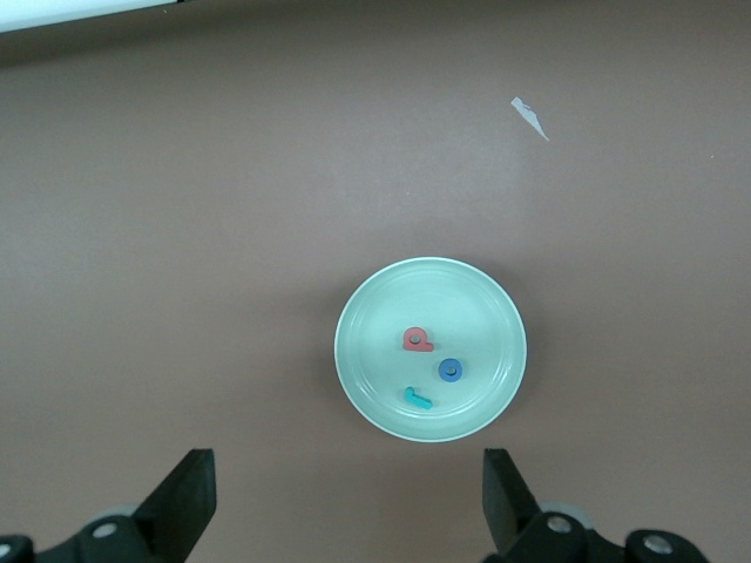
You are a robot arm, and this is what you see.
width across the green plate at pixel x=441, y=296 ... 19.8 cm
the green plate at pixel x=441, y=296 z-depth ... 48.0 cm
